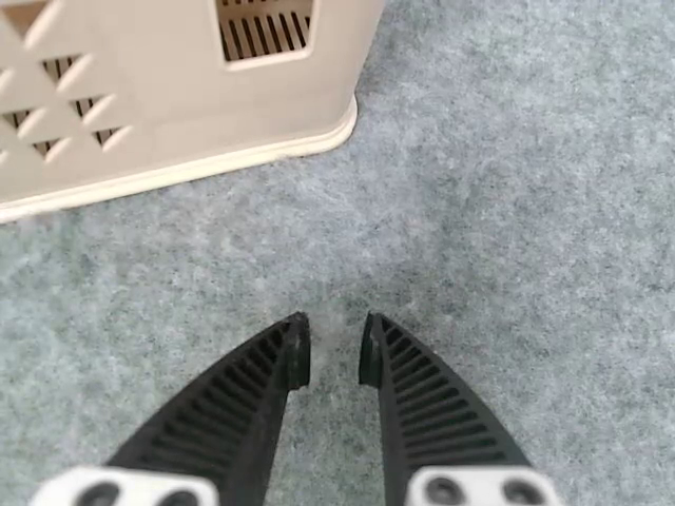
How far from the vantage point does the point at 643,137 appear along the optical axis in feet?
0.654

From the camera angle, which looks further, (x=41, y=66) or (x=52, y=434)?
(x=52, y=434)

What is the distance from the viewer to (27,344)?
0.144 m

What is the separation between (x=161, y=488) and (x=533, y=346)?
5.32 inches

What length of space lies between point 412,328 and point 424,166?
61 mm

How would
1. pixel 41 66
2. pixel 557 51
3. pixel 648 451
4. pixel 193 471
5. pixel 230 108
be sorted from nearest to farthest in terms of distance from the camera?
pixel 193 471
pixel 41 66
pixel 230 108
pixel 648 451
pixel 557 51

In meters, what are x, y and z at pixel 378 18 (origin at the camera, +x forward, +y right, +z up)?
(0.123, 0.008, 0.061)

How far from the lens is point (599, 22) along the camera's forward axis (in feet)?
0.699

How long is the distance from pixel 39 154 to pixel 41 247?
3.6 centimetres

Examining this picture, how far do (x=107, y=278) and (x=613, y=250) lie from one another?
0.181 meters

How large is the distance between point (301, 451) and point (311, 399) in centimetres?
1.6

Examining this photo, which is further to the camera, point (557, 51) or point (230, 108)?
point (557, 51)

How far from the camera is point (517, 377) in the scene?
164mm

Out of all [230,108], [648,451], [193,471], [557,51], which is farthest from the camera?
[557,51]

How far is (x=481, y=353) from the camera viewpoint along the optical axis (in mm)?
164

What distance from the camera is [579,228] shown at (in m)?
0.184

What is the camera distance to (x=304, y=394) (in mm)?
152

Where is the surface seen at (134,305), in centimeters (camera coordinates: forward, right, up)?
(15.1, -6.8, -1.6)

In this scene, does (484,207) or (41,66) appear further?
(484,207)

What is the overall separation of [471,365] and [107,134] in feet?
0.438

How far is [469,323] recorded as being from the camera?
16.7 cm

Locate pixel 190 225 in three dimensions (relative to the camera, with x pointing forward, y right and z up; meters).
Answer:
(0.160, -0.053, 0.010)

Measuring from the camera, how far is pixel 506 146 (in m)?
0.188
